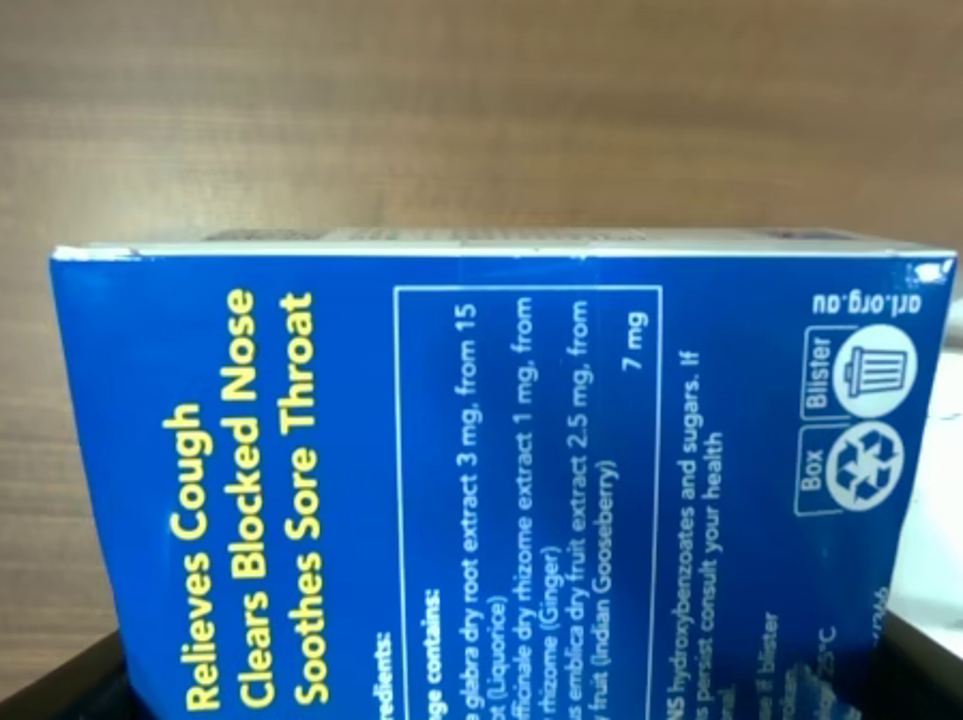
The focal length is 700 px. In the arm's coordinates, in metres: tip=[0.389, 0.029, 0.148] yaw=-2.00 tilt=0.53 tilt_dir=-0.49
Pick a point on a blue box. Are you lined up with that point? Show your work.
Blue box: at (498, 470)
Where the gripper would land: (521, 598)
Error right in the picture ≈ -0.004 m
Error up in the picture ≈ 0.020 m
Picture right, in the arm's axes = (cos(yaw), sin(yaw)) = (cos(-2.00), sin(-2.00)) = (-0.416, -0.909)
Picture up, in the arm's axes = (-sin(yaw), cos(yaw)) = (0.909, -0.416)
Move = error right · picture right + error up · picture up = -0.004 · (-0.416, -0.909) + 0.020 · (0.909, -0.416) = (0.020, -0.005) m
Goal = tip + move = (0.389, 0.029) + (0.020, -0.005) = (0.409, 0.024) m
Distance to move = √(0.020² + (-0.005)²) = 0.021 m
Lined up (within 0.02 m)? 0.021 ≥ 0.02, so no
